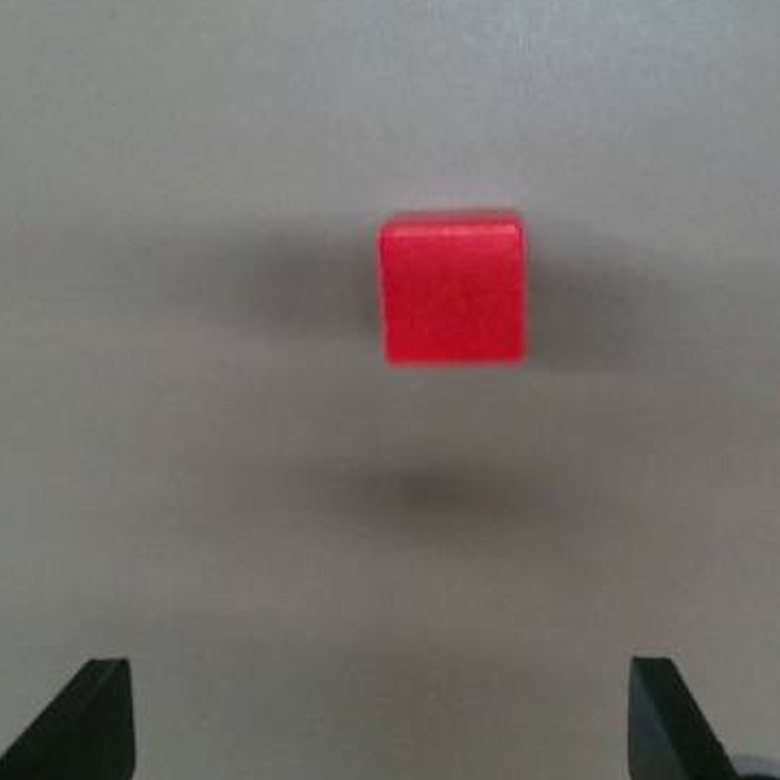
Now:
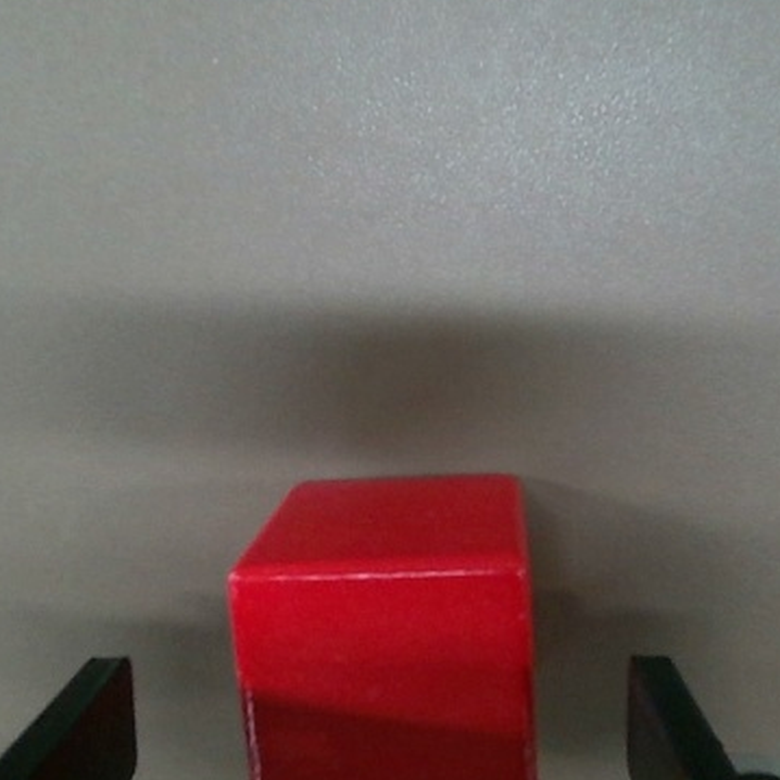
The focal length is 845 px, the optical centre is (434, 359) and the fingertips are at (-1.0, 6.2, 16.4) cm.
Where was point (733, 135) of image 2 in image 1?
[641, 15]
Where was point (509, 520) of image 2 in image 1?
[513, 213]
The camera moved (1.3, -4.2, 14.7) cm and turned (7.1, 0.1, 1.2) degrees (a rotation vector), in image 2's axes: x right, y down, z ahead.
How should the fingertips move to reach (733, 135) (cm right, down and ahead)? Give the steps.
In image 1: (641, 15)
Lens distortion: small
Corrected for the turn = (641, 15) rotated by (-7.1, -0.1, -1.2) degrees = (625, 128)
Parallax in x = 625 − 733 = -108 px
Pixels from centre = 625 − 434 = 191 px
Depth = (focal length × move right − pixels from centre × move ahead) / parallax = (845 × 1.3 − 191 × 14.7) / (-108) = (1098.5 − 2807.7) / (-108) = -1709.2 / (-108) = 15.8 cm
Right of the camera = (x − centre x) × depth / focal length = (733 − 434) × 15.8 / 845 = 5.6 cm
Down from the camera = (y − centre y) × depth / focal length = (135 − 359) × 15.8 / 845 = -4.2 cm
From the fingertips = (right, down, depth) − fingertips = (5.6, -4.2, 15.8) − (-1.0, 6.2, 16.4) = (6.6, -10.4, -0.6) cm
Between the fingers? no
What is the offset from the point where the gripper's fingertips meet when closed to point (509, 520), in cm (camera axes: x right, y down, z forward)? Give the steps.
In image 1: (513, 213)
Lens distortion: small
Corrected for the turn = (513, 213) rotated by (-7.1, -0.1, -1.2) degrees = (509, 318)
Parallax in y = 318 − 520 = -202 px
Pixels from centre = 318 − 359 = -41 px
Depth = (focal length × move down − pixels from centre × move ahead) / parallax = (845 × (-4.2) − (-41) × 14.7) / (-202) = (-3549 − (-602.7)) / (-202) = -2946.3 / (-202) = 14.6 cm
Right of the camera = (x − centre x) × depth / focal length = (509 − 434) × 14.6 / 845 = 1.3 cm
Down from the camera = (y − centre y) × depth / focal length = (520 − 359) × 14.6 / 845 = 2.8 cm
From the fingertips = (right, down, depth) − fingertips = (1.3, 2.8, 14.6) − (-1.0, 6.2, 16.4) = (2.3, -3.4, -1.8) cm
Between the fingers? no
